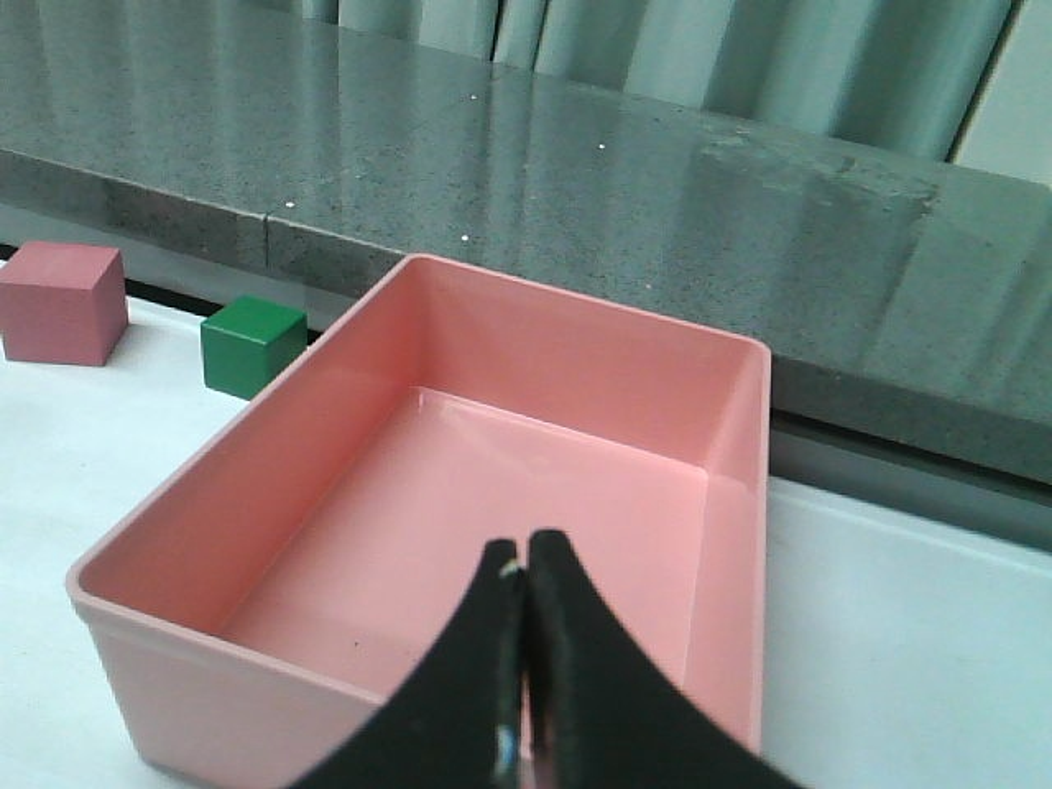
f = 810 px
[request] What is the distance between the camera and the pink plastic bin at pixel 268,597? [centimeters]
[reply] 39.9
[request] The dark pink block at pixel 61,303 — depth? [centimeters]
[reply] 51.0
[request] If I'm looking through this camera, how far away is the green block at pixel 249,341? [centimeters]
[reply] 51.0
